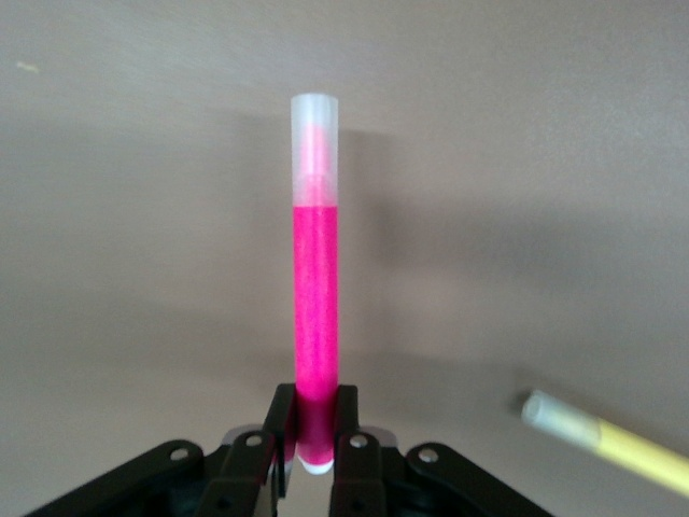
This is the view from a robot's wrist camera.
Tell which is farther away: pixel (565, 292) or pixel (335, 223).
pixel (565, 292)
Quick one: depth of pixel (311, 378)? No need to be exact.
14 centimetres
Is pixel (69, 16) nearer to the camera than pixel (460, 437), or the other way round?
pixel (69, 16)
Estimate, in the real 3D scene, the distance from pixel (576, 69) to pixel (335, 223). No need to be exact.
13 centimetres
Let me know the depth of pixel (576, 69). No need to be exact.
17 centimetres
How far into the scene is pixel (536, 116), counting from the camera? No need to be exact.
18 centimetres
